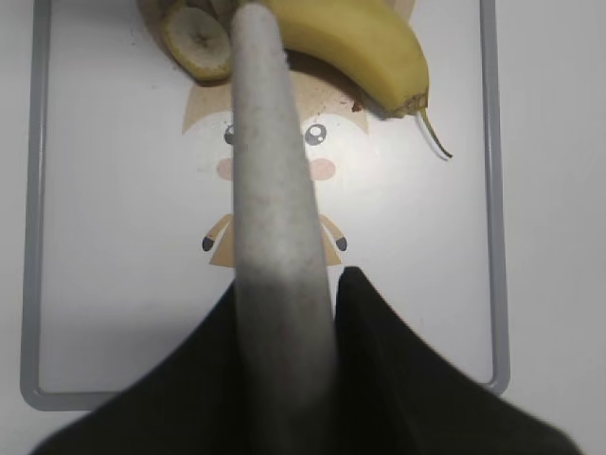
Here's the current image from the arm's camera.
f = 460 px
What's the depth of pixel <485, 116> in this frame? Roughly is fine. 23 cm
Which is more close to camera, pixel <426, 266> or the grey handle at <276, 190>? the grey handle at <276, 190>
Depth estimate for pixel <110, 164>, please. Roughly is fine. 22 cm
